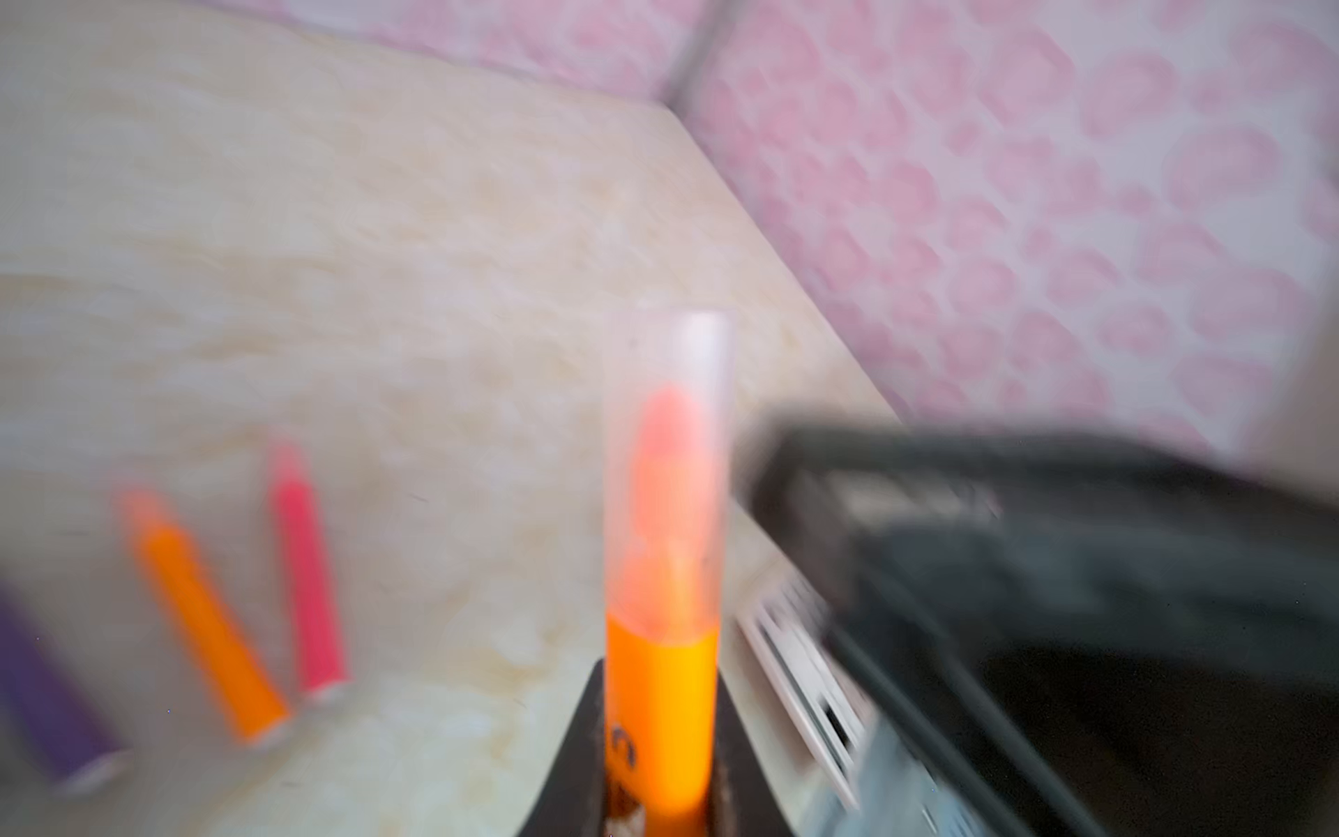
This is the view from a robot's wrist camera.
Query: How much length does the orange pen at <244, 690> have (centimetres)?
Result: 12.3 cm.
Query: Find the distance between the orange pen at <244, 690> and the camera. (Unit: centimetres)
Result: 19.1 cm.
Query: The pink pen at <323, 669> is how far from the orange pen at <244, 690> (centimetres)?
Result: 2.7 cm.
